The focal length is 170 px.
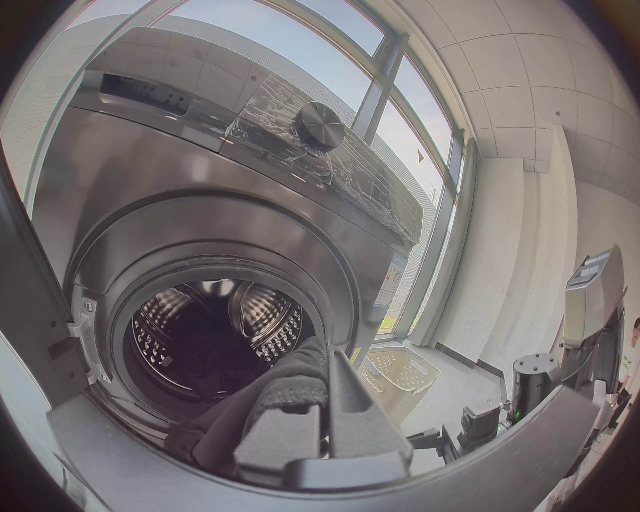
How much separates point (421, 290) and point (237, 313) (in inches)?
74.96

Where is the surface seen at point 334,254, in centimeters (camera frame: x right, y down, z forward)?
(2.0, -0.2, 23.0)

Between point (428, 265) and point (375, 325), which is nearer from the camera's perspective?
point (375, 325)

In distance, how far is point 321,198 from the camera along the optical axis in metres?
0.19

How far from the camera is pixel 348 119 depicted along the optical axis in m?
0.89

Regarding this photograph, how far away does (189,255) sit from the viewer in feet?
0.47

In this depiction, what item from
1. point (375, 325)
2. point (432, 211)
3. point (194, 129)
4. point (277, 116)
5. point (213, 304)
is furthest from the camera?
point (432, 211)

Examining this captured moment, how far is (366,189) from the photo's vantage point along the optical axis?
0.722 feet

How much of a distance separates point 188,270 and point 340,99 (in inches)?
47.75

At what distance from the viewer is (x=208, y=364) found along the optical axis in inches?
11.18

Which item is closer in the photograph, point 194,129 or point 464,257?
point 194,129

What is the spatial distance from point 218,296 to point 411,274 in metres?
1.77

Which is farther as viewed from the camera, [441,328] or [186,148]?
[441,328]

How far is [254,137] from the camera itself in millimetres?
136

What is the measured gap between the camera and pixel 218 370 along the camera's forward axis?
10.94 inches

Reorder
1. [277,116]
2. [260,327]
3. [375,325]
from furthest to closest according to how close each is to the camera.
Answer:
[260,327] > [375,325] > [277,116]

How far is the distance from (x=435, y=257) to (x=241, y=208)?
2.12m

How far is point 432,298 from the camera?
1751 millimetres

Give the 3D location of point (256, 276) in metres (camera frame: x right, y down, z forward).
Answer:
(-0.069, 0.023, 0.183)

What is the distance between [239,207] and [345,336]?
0.27 m

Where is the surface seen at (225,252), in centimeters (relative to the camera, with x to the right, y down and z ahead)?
(-9.5, -0.3, 16.2)

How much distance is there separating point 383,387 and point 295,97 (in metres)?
0.72

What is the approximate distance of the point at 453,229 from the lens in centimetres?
176.7
